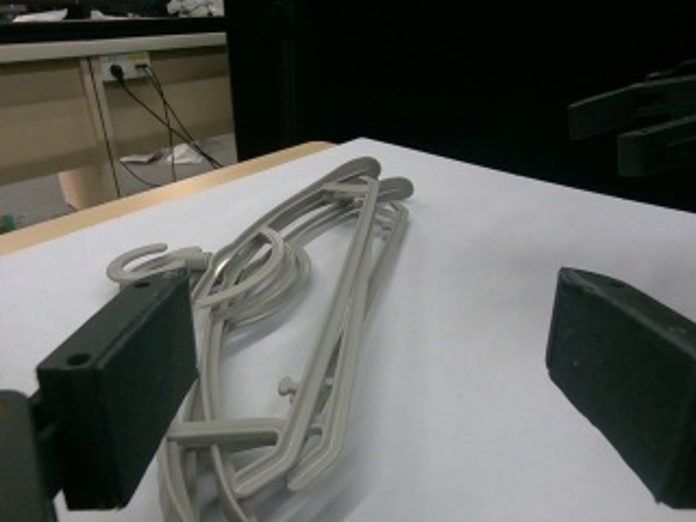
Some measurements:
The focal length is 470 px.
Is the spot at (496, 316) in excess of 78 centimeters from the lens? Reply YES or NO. NO.
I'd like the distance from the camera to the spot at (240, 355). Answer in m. 0.301 meters.
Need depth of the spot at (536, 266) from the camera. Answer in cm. 41.6 centimeters.
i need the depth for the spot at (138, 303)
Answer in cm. 8.1 centimeters.
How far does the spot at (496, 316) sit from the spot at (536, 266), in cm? 9.4 centimeters.
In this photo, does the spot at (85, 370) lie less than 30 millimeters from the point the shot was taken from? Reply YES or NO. NO.
